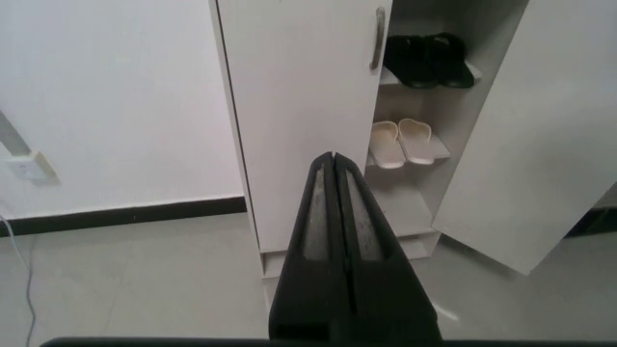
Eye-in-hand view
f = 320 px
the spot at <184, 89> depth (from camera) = 827 mm
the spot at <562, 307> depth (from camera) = 936 mm
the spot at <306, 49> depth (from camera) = 498 mm
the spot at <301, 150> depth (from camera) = 640 mm
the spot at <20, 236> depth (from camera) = 1087 mm
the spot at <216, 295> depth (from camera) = 949 mm
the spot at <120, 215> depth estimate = 1086 mm
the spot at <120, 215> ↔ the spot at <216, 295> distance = 458 mm
